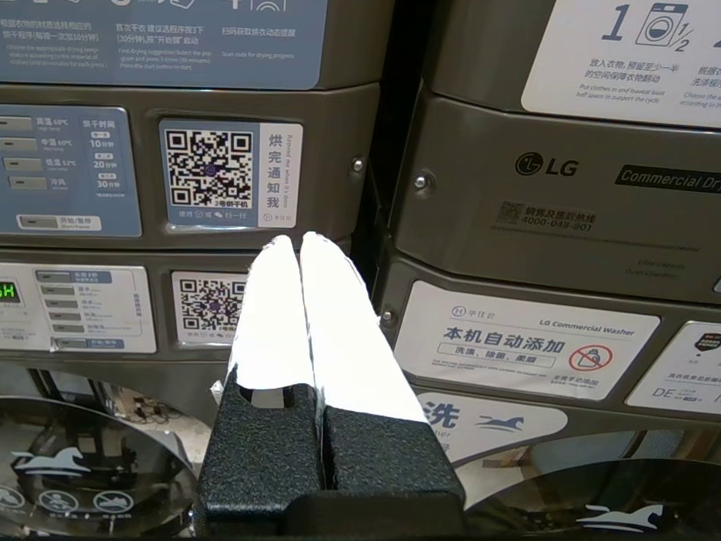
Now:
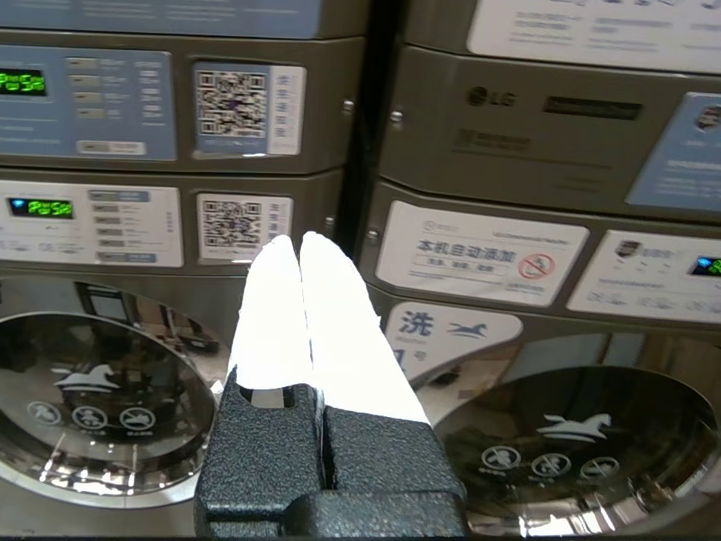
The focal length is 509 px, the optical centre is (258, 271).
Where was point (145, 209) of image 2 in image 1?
[106, 291]
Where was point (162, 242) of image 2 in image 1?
[130, 326]
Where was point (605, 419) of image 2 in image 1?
[658, 510]
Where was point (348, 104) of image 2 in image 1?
[358, 164]
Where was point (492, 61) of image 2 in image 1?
[553, 120]
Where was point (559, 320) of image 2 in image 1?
[615, 415]
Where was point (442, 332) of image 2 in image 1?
[469, 425]
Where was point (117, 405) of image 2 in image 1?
[89, 489]
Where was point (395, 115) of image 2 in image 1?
[418, 180]
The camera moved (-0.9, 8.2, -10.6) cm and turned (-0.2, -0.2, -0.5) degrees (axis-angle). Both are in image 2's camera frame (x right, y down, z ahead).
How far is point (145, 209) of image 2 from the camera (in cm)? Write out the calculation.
Same point in image 1: (106, 291)
Lens distortion: small
With the camera's turn undone = (106, 291) rotated by (0.2, 0.2, 0.5) degrees = (108, 288)
Shift in y = 288 - 209 = 79 px
Pixels from centre = 288 - 271 = 17 px
Depth = (focal length * move down - pixels from centre * move ahead) / shift = (509 * 8.2 - 17 * (-10.6)) / 79 = (4173.8 - (-180.2)) / 79 = 4354 / 79 = 55.1 cm
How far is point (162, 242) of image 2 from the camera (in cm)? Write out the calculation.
Same point in image 1: (130, 326)
Lens distortion: small
With the camera's turn undone = (130, 326) rotated by (0.2, 0.2, 0.5) degrees = (131, 323)
Shift in y = 323 - 242 = 81 px
Pixels from centre = 323 - 271 = 52 px
Depth = (focal length * move down - pixels from centre * move ahead) / shift = (509 * 8.2 - 52 * (-10.6)) / 81 = (4173.8 - (-551.2)) / 81 = 4725 / 81 = 58.3 cm
